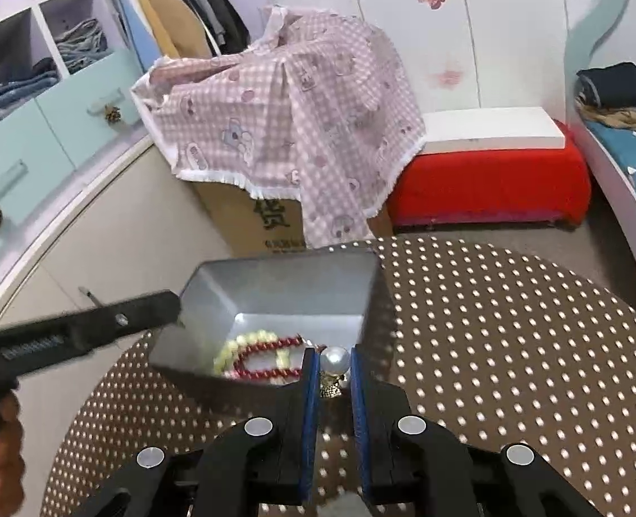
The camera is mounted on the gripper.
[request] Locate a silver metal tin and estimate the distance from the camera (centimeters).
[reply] (276, 291), 26.3 centimetres
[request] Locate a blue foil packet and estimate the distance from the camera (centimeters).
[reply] There isn't a blue foil packet in this view.
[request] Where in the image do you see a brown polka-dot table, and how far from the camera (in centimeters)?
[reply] (535, 381), 17.4 centimetres
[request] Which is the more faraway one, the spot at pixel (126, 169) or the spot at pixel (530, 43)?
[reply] the spot at pixel (530, 43)
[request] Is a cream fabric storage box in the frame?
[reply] nope
